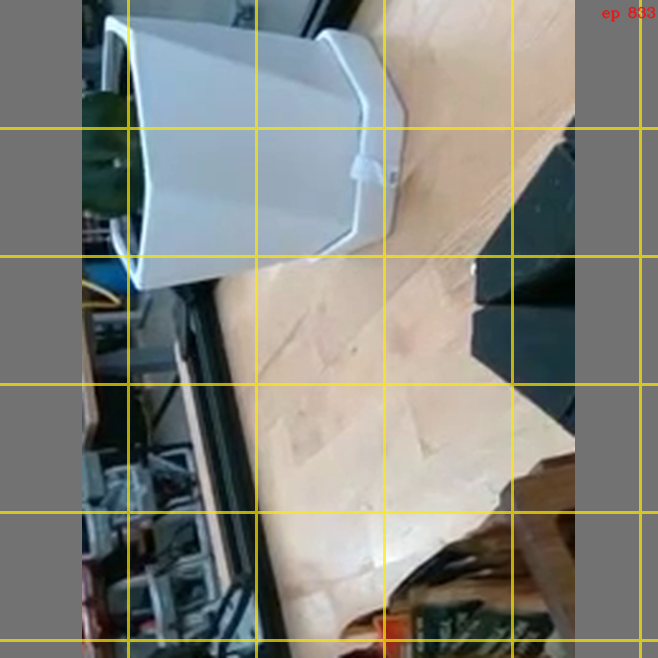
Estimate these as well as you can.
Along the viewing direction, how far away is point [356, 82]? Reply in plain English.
The camera is 0.450 m from point [356, 82].

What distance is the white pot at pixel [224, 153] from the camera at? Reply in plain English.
Estimated at 0.413 m.

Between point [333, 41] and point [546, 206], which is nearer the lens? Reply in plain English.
Point [546, 206], by the look of it.

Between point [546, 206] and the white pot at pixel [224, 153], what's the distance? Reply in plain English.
About 0.349 m.

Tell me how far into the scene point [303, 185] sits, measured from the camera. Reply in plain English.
I'd estimate 0.441 m.

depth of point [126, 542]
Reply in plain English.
About 2.244 m from the camera.

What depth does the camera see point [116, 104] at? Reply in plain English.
0.432 m from the camera.

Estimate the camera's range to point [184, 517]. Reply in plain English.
Around 2.252 m.

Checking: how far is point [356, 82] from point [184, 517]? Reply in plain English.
1.962 m

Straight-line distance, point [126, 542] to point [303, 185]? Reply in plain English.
I'd say 1.999 m.

